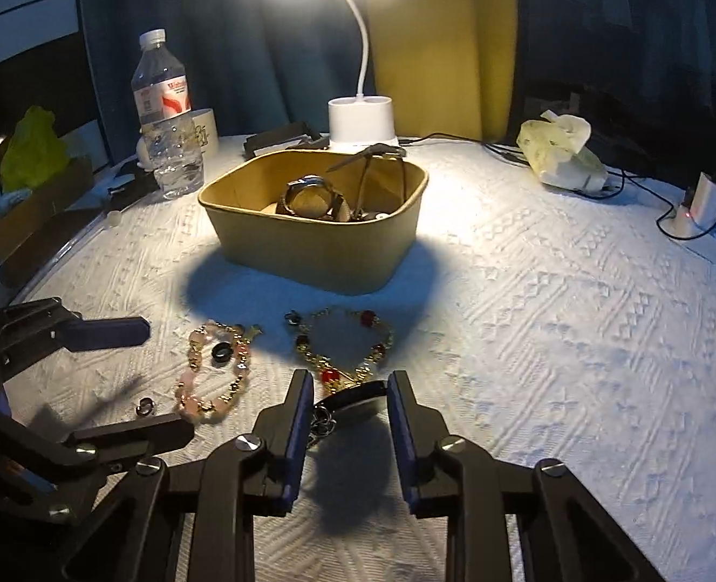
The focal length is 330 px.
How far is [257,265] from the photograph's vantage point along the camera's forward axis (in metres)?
0.236

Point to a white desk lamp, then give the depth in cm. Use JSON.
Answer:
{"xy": [361, 120], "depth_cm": 41.8}

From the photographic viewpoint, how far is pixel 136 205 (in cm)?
37.1

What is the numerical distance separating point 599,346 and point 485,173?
0.874 ft

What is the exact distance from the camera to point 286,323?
0.652 feet

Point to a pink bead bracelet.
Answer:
(216, 371)

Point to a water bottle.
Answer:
[165,117]

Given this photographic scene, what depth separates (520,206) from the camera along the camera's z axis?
0.297 meters

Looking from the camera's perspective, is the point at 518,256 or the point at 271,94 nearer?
the point at 518,256

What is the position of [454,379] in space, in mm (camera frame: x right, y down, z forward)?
(50, 45, 161)

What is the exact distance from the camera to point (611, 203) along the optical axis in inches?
12.00

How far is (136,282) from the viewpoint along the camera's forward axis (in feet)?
0.792

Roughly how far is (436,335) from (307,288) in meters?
0.092

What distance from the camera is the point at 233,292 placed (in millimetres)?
224

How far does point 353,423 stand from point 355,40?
528mm

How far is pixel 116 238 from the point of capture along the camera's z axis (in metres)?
0.305

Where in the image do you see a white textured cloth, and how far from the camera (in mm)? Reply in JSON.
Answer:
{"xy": [542, 318], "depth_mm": 185}

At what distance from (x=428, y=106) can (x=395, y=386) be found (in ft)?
1.530

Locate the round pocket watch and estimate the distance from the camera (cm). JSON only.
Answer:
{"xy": [354, 391], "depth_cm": 13.3}

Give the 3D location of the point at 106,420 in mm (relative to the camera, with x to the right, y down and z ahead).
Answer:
(-149, 76, 144)

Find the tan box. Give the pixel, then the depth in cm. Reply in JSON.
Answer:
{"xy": [320, 248], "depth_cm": 19.2}

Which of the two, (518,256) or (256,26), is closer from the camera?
(518,256)

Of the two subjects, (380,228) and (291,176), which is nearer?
(380,228)
